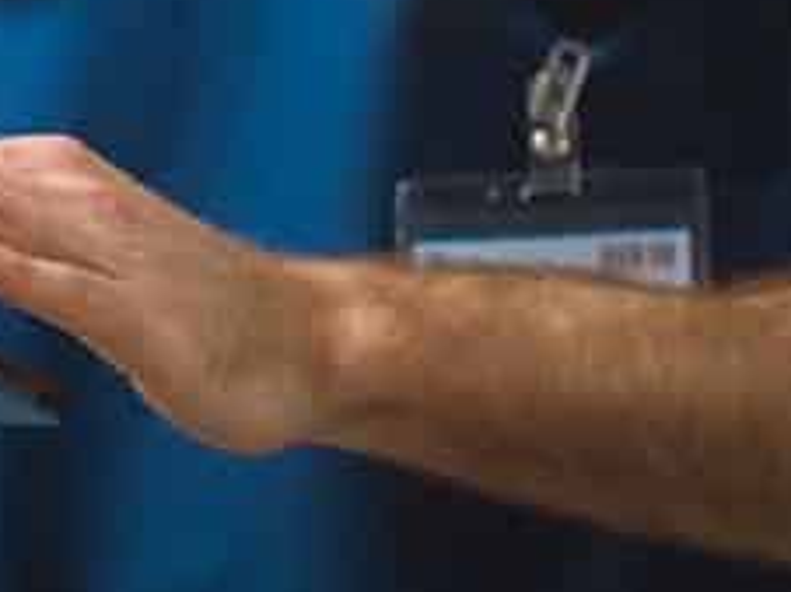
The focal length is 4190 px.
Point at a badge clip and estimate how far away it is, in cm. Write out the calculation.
Position in the image: (558, 120)
Opposite edges: (544, 194), (565, 40)
Span in the image = sqrt((565 - 544)**2 + (194 - 40)**2) = 155 px
Real span ~ 4.8 cm
Depth = focal length * real span / span in the image = 4190 * 4.8 / 155 = 129.8 cm
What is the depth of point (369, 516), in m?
1.35
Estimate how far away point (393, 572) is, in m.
1.35
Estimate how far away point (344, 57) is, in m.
1.33
